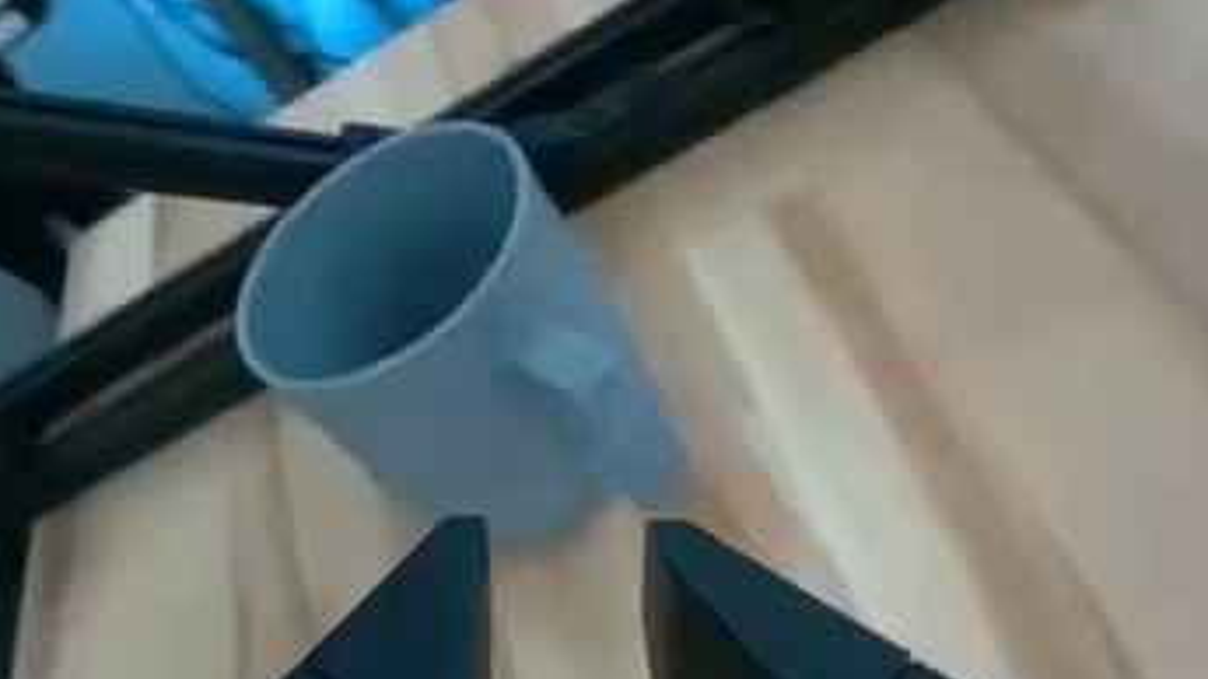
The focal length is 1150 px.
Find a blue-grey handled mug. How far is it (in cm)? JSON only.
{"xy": [509, 344], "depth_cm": 25.7}
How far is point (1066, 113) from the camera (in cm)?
31.7
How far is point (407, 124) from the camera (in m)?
0.492
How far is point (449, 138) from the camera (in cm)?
29.3
